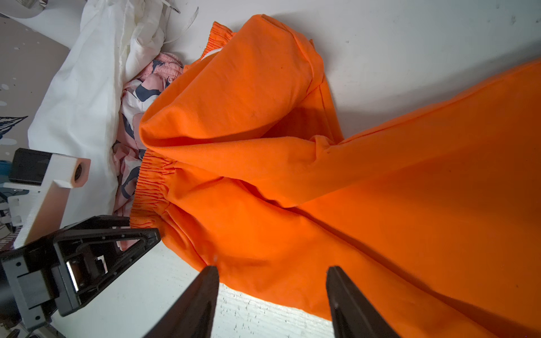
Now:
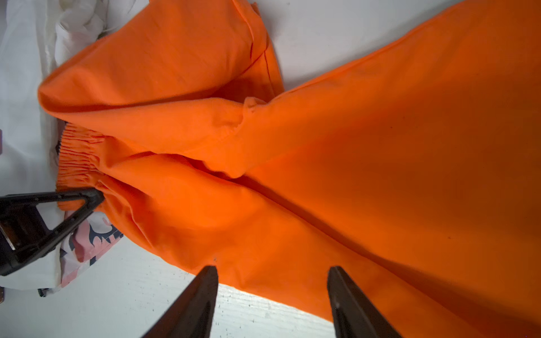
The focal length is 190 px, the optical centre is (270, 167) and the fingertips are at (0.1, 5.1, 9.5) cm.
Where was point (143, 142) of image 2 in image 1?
[222, 174]
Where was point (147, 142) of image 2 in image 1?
[225, 175]
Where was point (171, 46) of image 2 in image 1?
[246, 85]
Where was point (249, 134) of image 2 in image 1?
[320, 171]
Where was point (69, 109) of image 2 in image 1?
[160, 142]
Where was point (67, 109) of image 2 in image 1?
[159, 143]
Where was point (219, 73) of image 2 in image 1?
[283, 108]
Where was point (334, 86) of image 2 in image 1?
[402, 132]
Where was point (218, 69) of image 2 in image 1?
[283, 105]
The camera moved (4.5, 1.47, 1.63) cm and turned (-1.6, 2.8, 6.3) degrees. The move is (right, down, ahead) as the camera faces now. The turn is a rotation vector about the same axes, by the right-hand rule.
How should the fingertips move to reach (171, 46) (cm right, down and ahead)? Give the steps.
Same point in image 1: (246, 85)
Lens distortion: small
Without the rotation = (246, 85) rotated by (1.6, -2.8, -6.3) degrees = (227, 82)
Parallax in x = 227 - 171 = 56 px
Pixels from centre = 227 - 270 = -43 px
Depth = (focal length × move right - pixels from centre × move ahead) / parallax = (190 × 4.5 - (-43) × 1.63) / 56 = (855 - (-70.09)) / 56 = 925.09 / 56 = 16.5 cm
Right of the camera ≈ -8.6 cm
Down from the camera ≈ -9.9 cm
Offset = (right, down, depth) - fingertips = (-8.6, -9.9, 16.5) - (0.1, 5.1, 9.5) = (-8.7, -15.0, 7.0) cm
Between the fingers? no
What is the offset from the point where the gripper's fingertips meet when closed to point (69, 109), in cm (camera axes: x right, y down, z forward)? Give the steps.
Same point in image 1: (160, 142)
Lens distortion: small
Without the rotation = (160, 142) rotated by (1.6, -2.8, -6.3) degrees = (144, 149)
Parallax in x = 144 - 69 = 75 px
Pixels from centre = 144 - 270 = -126 px
Depth = (focal length × move right - pixels from centre × move ahead) / parallax = (190 × 4.5 - (-126) × 1.63) / 75 = (855 - (-205.38)) / 75 = 1060.38 / 75 = 14.1 cm
Right of the camera ≈ -15.0 cm
Down from the camera ≈ -4.1 cm
Offset = (right, down, depth) - fingertips = (-15.0, -4.1, 14.1) - (0.1, 5.1, 9.5) = (-15.1, -9.2, 4.6) cm
Between the fingers? no
